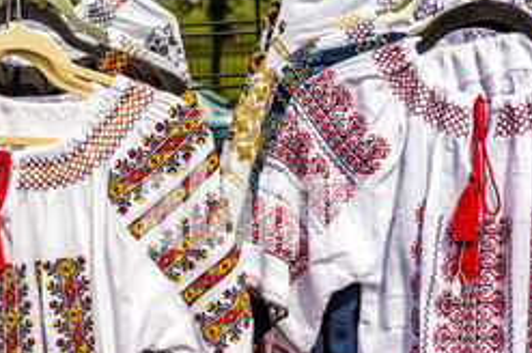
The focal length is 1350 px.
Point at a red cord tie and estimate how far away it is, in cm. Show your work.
Location: (474, 203)
Edges: (466, 280), (483, 97)
Size in the image = √((483 − 466)² + (280 − 97)²) = 184 px
Physical size ≈ 26.7 cm
Distance from the camera = focal length × physical size ÷ size in the image = 1350 × 26.7 ÷ 184 = 195.9 cm
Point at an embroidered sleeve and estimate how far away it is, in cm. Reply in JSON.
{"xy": [186, 257], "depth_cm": 200.6}
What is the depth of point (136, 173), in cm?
198.7
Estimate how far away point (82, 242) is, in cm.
198.7
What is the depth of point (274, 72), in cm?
218.3
